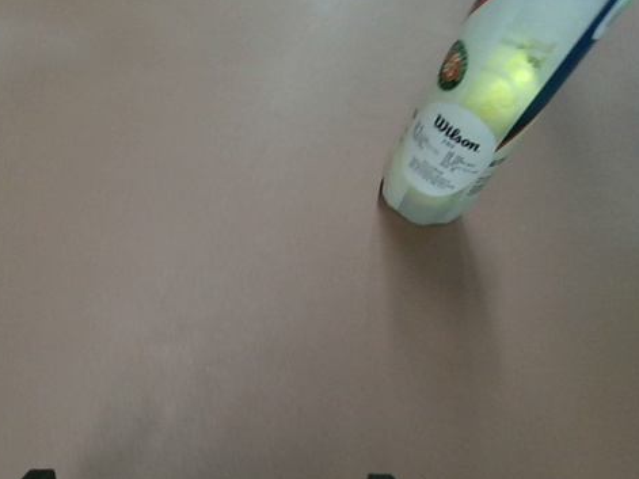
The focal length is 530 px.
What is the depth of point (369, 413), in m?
0.32
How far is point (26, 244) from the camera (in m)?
0.34
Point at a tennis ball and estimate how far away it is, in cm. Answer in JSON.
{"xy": [499, 82], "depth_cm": 31.6}
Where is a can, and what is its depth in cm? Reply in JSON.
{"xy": [456, 151], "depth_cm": 35.7}
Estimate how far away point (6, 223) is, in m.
0.34
